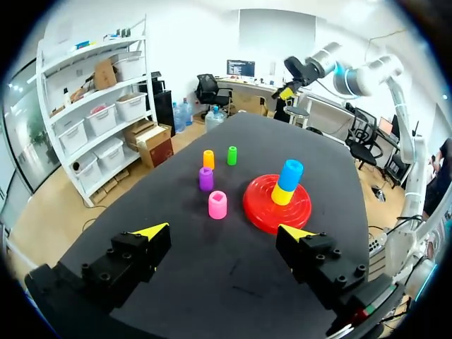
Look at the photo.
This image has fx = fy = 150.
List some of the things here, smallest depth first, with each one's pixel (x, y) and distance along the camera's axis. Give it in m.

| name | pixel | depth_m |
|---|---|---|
| pink cup | [217, 200] | 0.309 |
| red plate | [259, 207] | 0.319 |
| purple cup | [206, 181] | 0.361 |
| orange cup | [208, 155] | 0.411 |
| white plastic bin | [131, 106] | 1.089 |
| white plastic bin | [110, 153] | 1.118 |
| cardboard box | [112, 183] | 1.213 |
| cardboard box | [131, 133] | 1.306 |
| cardboard box | [154, 148] | 1.325 |
| black office chair | [206, 92] | 2.320 |
| computer monitor | [234, 67] | 2.392 |

